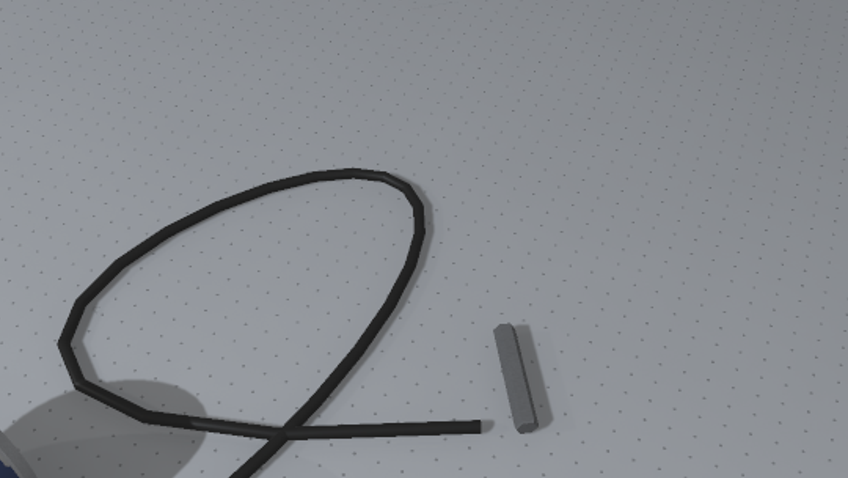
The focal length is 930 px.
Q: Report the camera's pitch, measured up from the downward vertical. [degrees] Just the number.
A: 45
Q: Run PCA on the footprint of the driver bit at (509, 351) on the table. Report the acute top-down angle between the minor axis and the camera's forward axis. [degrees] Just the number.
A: 83
